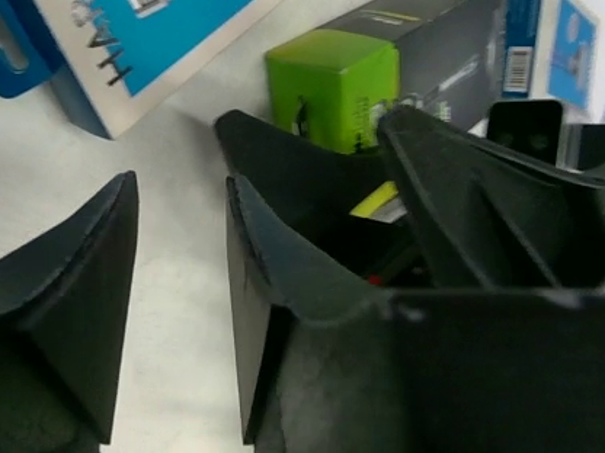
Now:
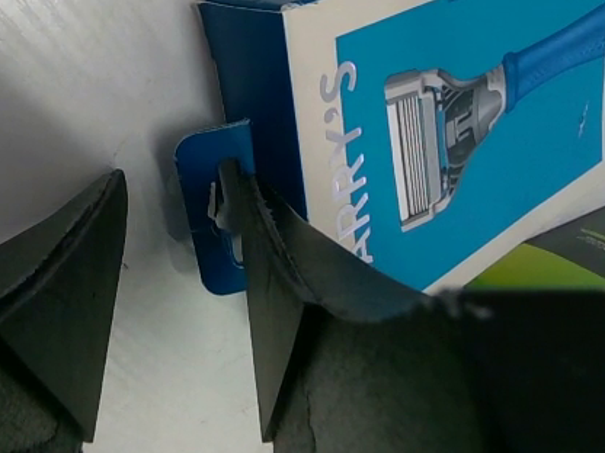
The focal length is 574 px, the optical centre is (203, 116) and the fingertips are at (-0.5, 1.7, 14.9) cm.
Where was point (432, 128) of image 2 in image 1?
out of view
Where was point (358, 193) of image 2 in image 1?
out of view
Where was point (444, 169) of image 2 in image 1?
out of view
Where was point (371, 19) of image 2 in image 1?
out of view
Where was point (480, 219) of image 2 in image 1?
[215, 2]
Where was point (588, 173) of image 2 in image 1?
out of view
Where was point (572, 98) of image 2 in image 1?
out of view
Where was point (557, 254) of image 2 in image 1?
[341, 30]
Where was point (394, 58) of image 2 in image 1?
out of view
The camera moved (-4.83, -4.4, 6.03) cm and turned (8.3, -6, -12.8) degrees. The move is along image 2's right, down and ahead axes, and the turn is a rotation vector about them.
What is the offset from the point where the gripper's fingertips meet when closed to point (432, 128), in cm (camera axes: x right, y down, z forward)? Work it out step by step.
Same point in image 1: out of view, so can't triangulate
Estimated depth ~ 16.1 cm
Right of the camera = (x - centre x) * depth / focal length = (432 - 203) * 16.1 / 574 = 6.4 cm
Down from the camera = (y - centre y) * depth / focal length = (128 - 116) * 16.1 / 574 = 0.3 cm
Offset = (right, down, depth) - fingertips = (6.4, 0.3, 16.1) - (-0.5, 1.7, 14.9) = (6.9, -1.4, 1.2) cm
Between the fingers? no
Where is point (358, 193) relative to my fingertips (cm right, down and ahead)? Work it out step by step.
Same point in image 1: out of view, so can't triangulate
Estimated depth ~ 15.0 cm
Right of the camera = (x - centre x) * depth / focal length = (358 - 203) * 15.0 / 574 = 4.1 cm
Down from the camera = (y - centre y) * depth / focal length = (193 - 116) * 15.0 / 574 = 2.0 cm
Offset = (right, down, depth) - fingertips = (4.1, 2.0, 15.0) - (-0.5, 1.7, 14.9) = (4.6, 0.3, 0.1) cm
Between the fingers? maybe
